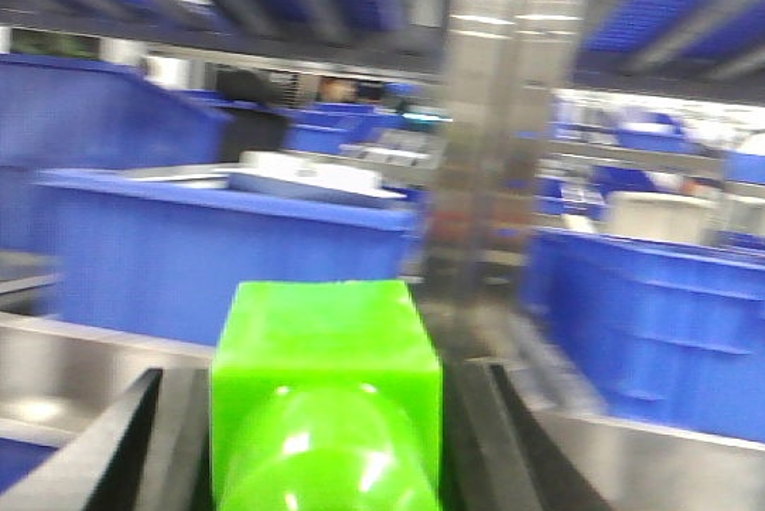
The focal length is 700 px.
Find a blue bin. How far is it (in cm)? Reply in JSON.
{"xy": [231, 261], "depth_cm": 65.1}
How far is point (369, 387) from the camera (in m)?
0.093
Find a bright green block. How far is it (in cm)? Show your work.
Location: (328, 346)
Edge pixels: (211, 431), (441, 431)
Apparent span = 441 - 211 = 230 px
Actual span ≈ 3.1 cm
Distance from the camera = focal length · actual span / apparent span = 700 · 3.1 / 230 = 9.4 cm
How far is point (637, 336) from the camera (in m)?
0.662
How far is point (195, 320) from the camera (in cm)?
61.9
